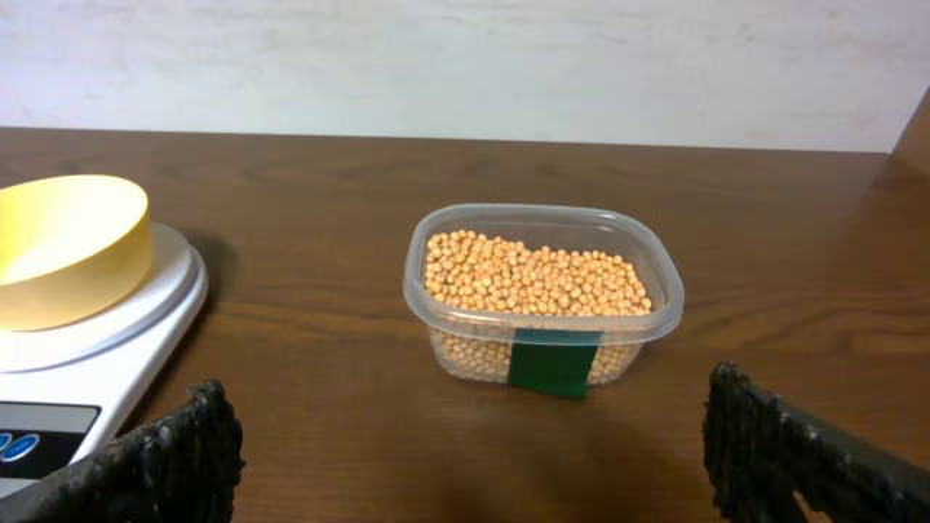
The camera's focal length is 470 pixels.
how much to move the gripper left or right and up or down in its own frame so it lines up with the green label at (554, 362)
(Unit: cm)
right: 5, down: 9
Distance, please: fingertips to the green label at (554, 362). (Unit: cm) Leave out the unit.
18
